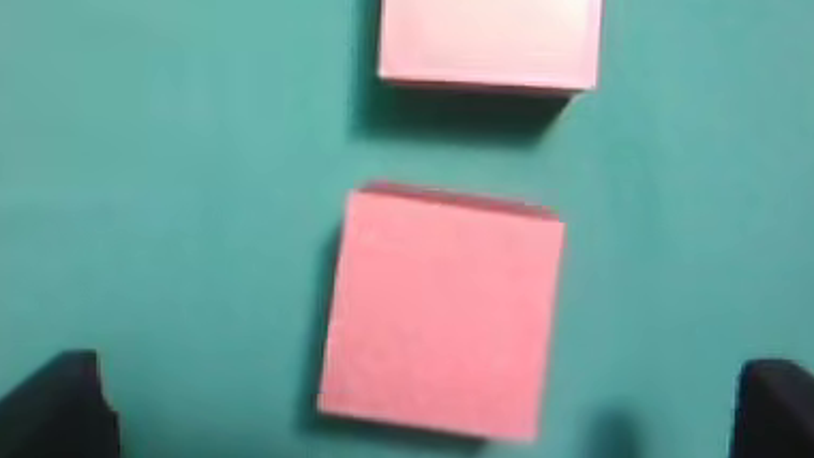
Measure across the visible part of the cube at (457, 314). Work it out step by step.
Actual size ≈ 3.1 cm
Edge pixels: (330, 297), (551, 328)
Size in the image = sqrt((551 - 330)^2 + (328 - 297)^2) = 223 px
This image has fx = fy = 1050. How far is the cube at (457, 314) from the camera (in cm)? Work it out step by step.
Depth = focal length * actual size / size in the image = 1050 * 3.1 / 223 = 14.6 cm
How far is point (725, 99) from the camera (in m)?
0.176
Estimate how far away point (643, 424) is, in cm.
17.5
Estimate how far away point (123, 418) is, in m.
0.181
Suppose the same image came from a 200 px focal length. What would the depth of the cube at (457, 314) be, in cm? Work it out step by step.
Depth = focal length * actual size / size in the image = 200 * 3.1 / 223 = 2.8 cm
